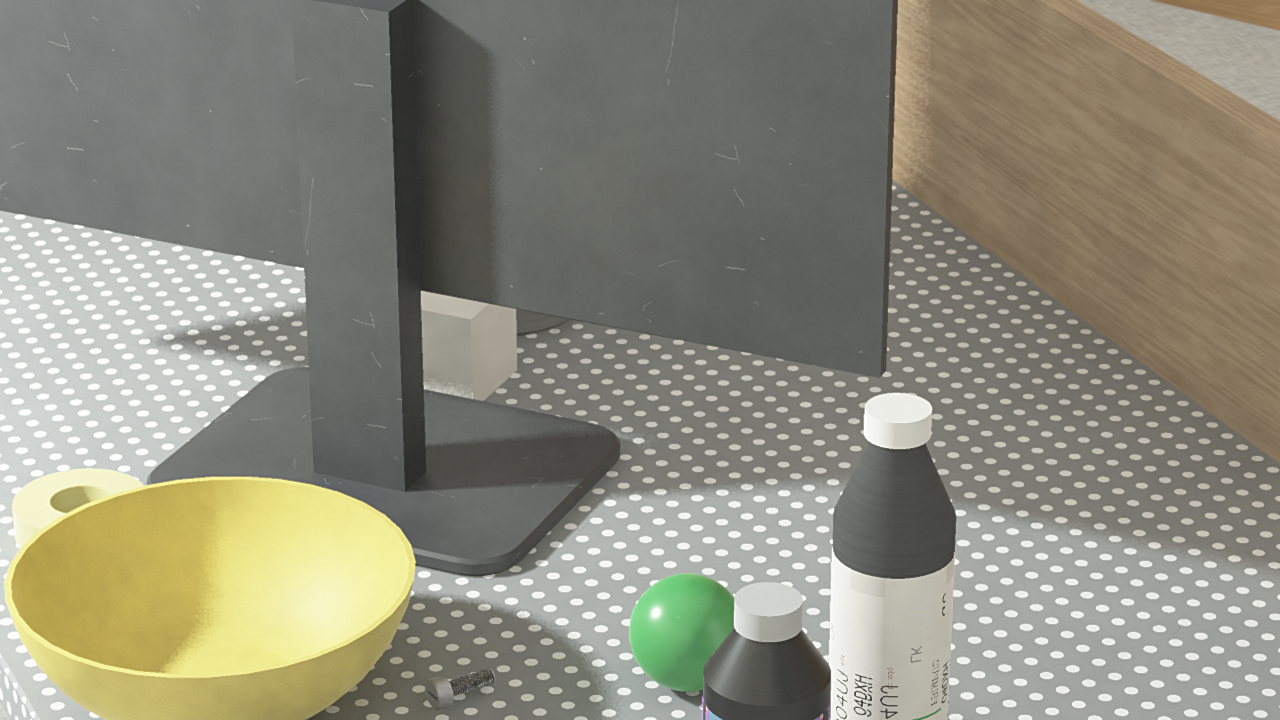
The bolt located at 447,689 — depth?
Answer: ~1.69m
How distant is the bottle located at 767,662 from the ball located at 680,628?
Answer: ~0.14m
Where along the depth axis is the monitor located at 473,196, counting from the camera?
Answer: ~1.81m
